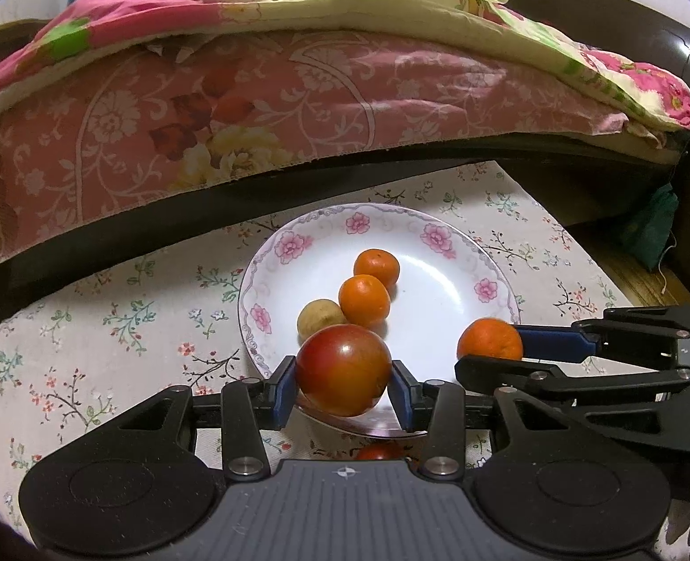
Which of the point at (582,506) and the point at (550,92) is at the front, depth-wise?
the point at (582,506)
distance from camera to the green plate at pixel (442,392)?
green plate not found
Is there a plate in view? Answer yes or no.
yes
